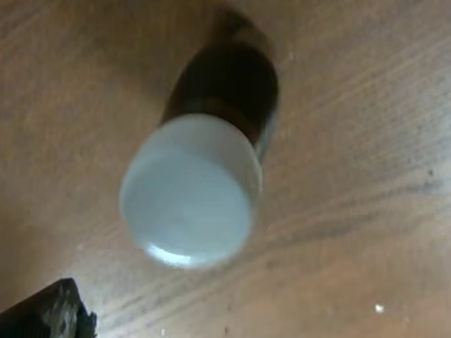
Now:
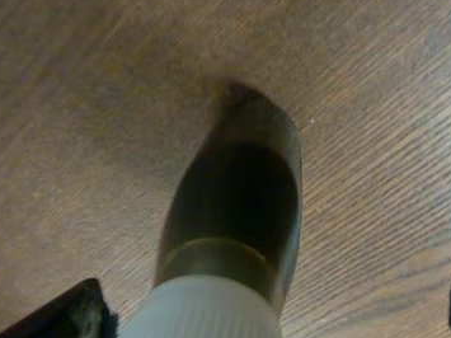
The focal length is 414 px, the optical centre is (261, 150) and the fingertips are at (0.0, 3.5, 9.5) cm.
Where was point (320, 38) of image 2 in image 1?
out of view
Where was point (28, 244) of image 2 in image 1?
[13, 131]
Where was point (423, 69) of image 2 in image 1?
[389, 26]
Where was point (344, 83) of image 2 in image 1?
[324, 26]
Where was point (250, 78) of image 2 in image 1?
[245, 7]
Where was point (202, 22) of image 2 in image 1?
out of view
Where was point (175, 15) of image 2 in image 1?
out of view
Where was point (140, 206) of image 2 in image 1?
[128, 109]
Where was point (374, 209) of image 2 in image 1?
[329, 141]
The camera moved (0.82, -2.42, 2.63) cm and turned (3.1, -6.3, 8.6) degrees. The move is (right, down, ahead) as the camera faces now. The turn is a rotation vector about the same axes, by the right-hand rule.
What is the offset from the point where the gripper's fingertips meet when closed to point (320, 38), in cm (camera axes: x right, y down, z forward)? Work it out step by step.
Same point in image 1: out of view, so can't triangulate
Depth: about 14.6 cm
Right of the camera = (x - centre x) * depth / focal length = (320 - 261) * 14.6 / 414 = 2.1 cm
Down from the camera = (y - centre y) * depth / focal length = (38 - 150) * 14.6 / 414 = -3.9 cm
Offset = (right, down, depth) - fingertips = (2.1, -3.9, 14.6) - (0.0, 3.5, 9.5) = (2.1, -7.4, 5.1) cm
If I closed now, would that point be between the fingertips? no
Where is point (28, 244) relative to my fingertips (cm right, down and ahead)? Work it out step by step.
Same point in image 1: (13, 131)
Lens distortion: small
With the camera's turn undone = (13, 131) rotated by (-3.1, 6.3, -8.6) degrees = (72, 186)
Shift in y = 186 - 244 = -58 px
Pixels from centre = 186 - 150 = 36 px
Depth = (focal length * move down - pixels from centre * move ahead) / shift = (414 * (-2.42) - 36 * 2.63) / (-58) = (-1001.88 - 94.68) / (-58) = -1096.56 / (-58) = 18.9 cm
Right of the camera = (x - centre x) * depth / focal length = (28 - 261) * 18.9 / 414 = -10.6 cm
Down from the camera = (y - centre y) * depth / focal length = (244 - 150) * 18.9 / 414 = 4.3 cm
Offset = (right, down, depth) - fingertips = (-10.6, 4.3, 18.9) - (0.0, 3.5, 9.5) = (-10.6, 0.8, 9.4) cm
If I closed now, would that point be between the fingertips? no
